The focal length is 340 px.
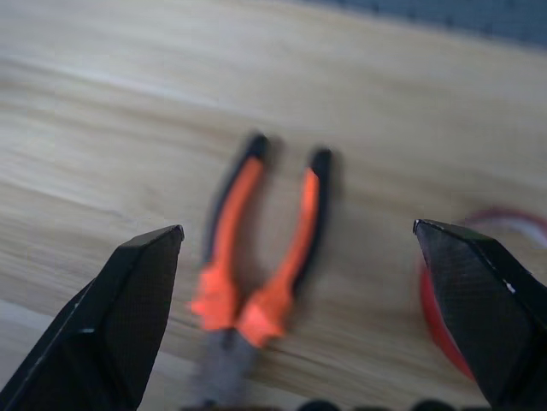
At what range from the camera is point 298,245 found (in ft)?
0.523

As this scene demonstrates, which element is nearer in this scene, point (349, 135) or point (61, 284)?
point (61, 284)

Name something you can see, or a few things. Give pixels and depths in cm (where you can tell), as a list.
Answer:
- pliers [293,257]: 15.7 cm
- red tape [435,318]

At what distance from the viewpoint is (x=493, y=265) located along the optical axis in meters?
0.071

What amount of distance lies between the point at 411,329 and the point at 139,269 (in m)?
0.137

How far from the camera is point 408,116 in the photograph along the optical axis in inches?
7.88

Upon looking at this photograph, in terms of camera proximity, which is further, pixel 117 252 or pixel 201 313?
pixel 201 313

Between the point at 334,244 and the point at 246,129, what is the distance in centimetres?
8.3

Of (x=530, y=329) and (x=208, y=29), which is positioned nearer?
(x=530, y=329)

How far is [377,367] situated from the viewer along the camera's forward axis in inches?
6.12

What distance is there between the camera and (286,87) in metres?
0.206

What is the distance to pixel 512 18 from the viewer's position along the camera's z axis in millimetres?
205

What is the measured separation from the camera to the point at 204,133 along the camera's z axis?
0.638 ft

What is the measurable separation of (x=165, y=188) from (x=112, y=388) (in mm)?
128

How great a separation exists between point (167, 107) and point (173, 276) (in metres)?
0.134

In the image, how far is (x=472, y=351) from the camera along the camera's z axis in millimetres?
76

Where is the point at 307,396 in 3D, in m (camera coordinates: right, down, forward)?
(0.017, 0.086, 0.152)

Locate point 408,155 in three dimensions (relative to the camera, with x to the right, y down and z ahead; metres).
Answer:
(0.079, -0.029, 0.191)
